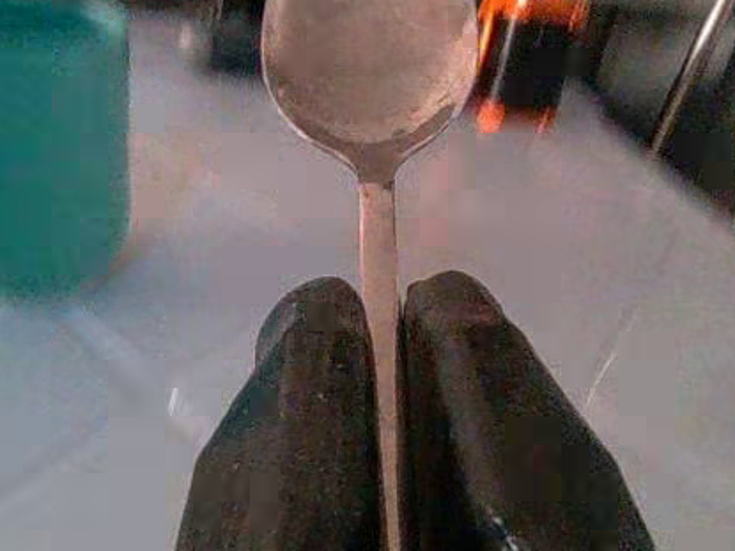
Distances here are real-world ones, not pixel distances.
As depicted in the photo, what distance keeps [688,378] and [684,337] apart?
0.099 ft

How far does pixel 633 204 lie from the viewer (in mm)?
416

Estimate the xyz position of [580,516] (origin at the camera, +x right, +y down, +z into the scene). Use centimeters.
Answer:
(1.7, 2.0, 5.9)

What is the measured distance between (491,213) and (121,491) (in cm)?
24.7

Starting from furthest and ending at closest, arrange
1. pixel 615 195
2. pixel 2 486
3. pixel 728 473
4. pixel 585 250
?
pixel 615 195 → pixel 585 250 → pixel 728 473 → pixel 2 486

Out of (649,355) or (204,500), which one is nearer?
(204,500)

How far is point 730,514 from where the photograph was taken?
214mm

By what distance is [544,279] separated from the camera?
12.66 inches

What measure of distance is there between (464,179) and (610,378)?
0.18 meters

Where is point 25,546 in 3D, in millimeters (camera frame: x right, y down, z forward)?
(-81, 64, 166)

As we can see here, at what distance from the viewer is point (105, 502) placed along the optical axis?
18.0 cm

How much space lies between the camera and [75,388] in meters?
0.21

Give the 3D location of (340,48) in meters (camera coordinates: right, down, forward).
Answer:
(-0.005, -0.041, 0.129)

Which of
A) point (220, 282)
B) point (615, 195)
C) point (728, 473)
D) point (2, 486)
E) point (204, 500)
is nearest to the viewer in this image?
point (204, 500)

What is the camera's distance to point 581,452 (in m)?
0.07

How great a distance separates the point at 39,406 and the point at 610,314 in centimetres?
22.1

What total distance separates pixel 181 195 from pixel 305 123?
0.721ft

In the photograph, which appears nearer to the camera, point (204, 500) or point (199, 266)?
point (204, 500)

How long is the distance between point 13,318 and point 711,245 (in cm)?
33.3

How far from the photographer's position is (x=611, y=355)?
27.7 cm

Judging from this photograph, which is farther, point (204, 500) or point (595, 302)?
point (595, 302)

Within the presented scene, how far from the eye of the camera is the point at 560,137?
1.662 feet

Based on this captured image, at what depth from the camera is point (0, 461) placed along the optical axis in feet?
0.61
